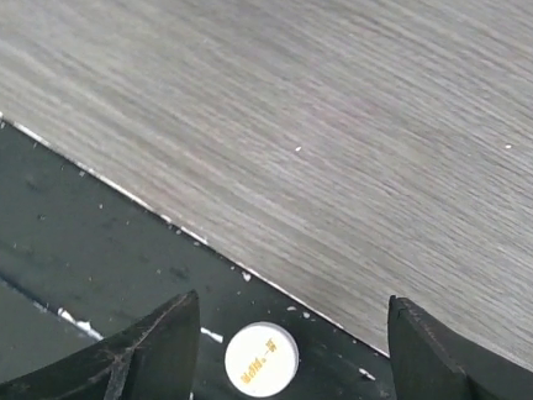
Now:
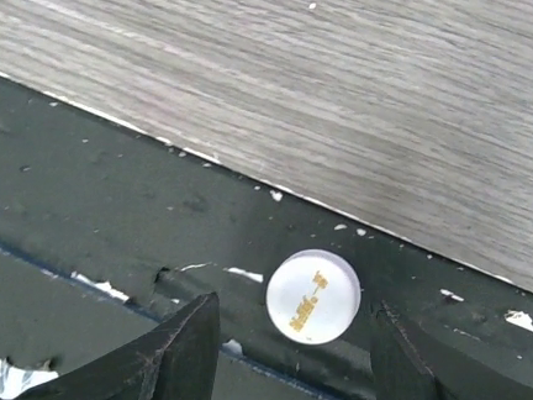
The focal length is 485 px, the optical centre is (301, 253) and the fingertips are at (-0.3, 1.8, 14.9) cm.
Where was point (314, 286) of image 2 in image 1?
[265, 349]
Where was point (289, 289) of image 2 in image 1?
[244, 349]
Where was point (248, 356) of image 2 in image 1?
out of view
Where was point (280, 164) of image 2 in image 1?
[254, 254]
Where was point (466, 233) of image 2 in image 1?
[383, 328]
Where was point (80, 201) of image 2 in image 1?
[83, 253]
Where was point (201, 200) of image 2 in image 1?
[185, 270]
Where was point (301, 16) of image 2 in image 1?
[289, 154]
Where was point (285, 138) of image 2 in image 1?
[261, 235]
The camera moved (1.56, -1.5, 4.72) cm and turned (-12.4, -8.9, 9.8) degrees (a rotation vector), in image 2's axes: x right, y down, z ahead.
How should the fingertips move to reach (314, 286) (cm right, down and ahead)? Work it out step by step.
In image 1: (265, 349)
Lens distortion: small
Corrected for the turn = (265, 349) rotated by (12.4, 8.9, -9.8) degrees = (348, 241)
Shift in y = 241 - 286 = -45 px
Pixels from centre = 241 - 253 = -12 px
Depth = (focal length * move down - pixels from centre * move ahead) / shift = (485 * (-1.5) - (-12) * 4.72) / (-45) = (-727.5 - (-56.64)) / (-45) = -670.86 / (-45) = 14.9 cm
Right of the camera = (x - centre x) * depth / focal length = (314 - 301) * 14.9 / 485 = 0.4 cm
Down from the camera = (y - centre y) * depth / focal length = (286 - 253) * 14.9 / 485 = 1.0 cm
Offset = (right, down, depth) - fingertips = (0.4, 1.0, 14.9) - (-0.3, 1.8, 14.9) = (0.7, -0.8, 0.0) cm
Would closing now pinch that exact spot? maybe
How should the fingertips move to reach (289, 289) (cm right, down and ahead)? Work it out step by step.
In image 1: (244, 349)
Lens distortion: small
Corrected for the turn = (244, 349) rotated by (12.4, 8.9, -9.8) degrees = (328, 245)
Shift in y = 245 - 289 = -44 px
Pixels from centre = 245 - 253 = -8 px
Depth = (focal length * move down - pixels from centre * move ahead) / shift = (485 * (-1.5) - (-8) * 4.72) / (-44) = (-727.5 - (-37.76)) / (-44) = -689.74 / (-44) = 15.7 cm
Right of the camera = (x - centre x) * depth / focal length = (289 - 301) * 15.7 / 485 = -0.4 cm
Down from the camera = (y - centre y) * depth / focal length = (289 - 253) * 15.7 / 485 = 1.2 cm
Offset = (right, down, depth) - fingertips = (-0.4, 1.2, 15.7) - (-0.3, 1.8, 14.9) = (-0.1, -0.6, 0.8) cm
Would closing now pinch that exact spot? maybe
